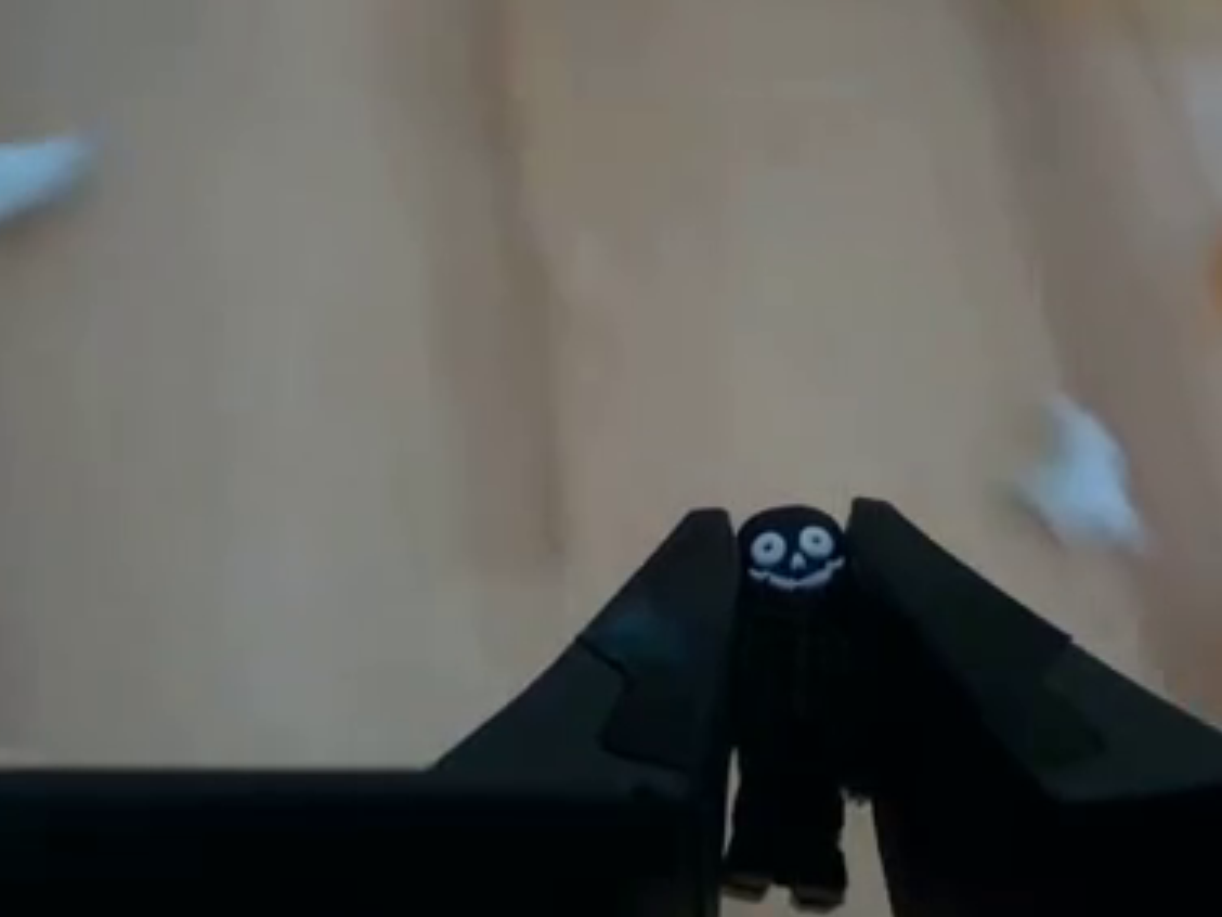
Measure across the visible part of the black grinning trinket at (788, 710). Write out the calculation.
Actual span: about 3.4 cm
Edge pixels: (786, 885), (792, 508)
Apparent span = sqrt((792 - 786)^2 + (885 - 508)^2) = 377 px
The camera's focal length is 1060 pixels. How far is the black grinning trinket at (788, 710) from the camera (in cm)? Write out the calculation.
Distance from the camera = focal length * actual span / apparent span = 1060 * 3.4 / 377 = 9.6 cm
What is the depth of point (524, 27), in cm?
24.8
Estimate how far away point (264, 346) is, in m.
0.208
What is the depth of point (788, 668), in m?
0.095
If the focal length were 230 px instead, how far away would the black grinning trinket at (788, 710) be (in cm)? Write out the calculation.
Distance from the camera = focal length * actual span / apparent span = 230 * 3.4 / 377 = 2.1 cm
